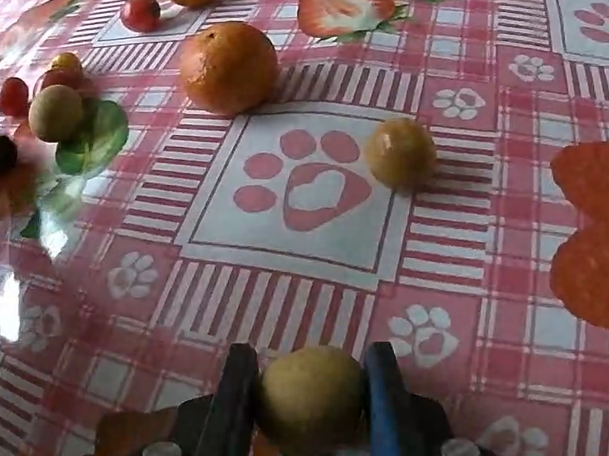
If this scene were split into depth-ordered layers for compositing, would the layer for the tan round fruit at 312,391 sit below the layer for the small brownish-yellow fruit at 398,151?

No

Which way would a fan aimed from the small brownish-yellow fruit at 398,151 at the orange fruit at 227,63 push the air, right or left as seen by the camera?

Left

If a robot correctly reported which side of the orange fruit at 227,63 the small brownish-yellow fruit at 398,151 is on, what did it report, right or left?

Right

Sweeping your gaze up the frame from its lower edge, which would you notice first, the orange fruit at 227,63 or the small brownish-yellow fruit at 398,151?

The small brownish-yellow fruit

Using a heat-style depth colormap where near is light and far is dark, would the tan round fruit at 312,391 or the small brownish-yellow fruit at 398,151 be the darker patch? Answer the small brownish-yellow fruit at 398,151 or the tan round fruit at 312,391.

The small brownish-yellow fruit

